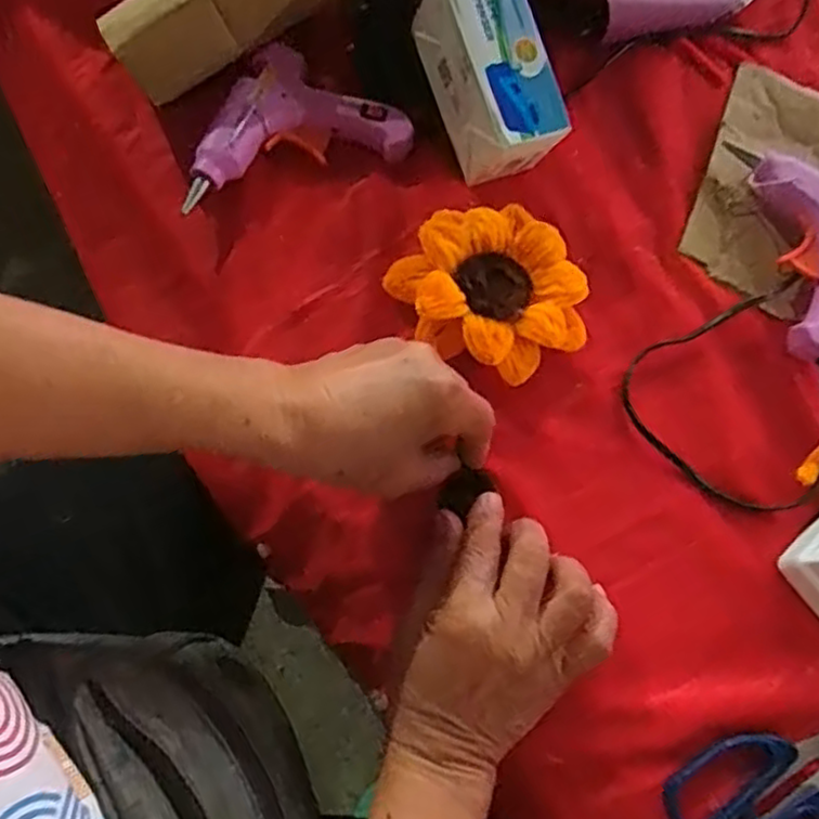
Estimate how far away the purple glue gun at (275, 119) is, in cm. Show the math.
Opposite edges: (186, 195), (413, 137)
Real size ≈ 14.1 cm
Apparent size = √((413 − 186)² + (195 − 137)²) = 234 px
Focal length ≈ 740 px
Distance from the camera = focal length × real size ÷ apparent size = 740 × 14.1 ÷ 234 = 44.6 cm
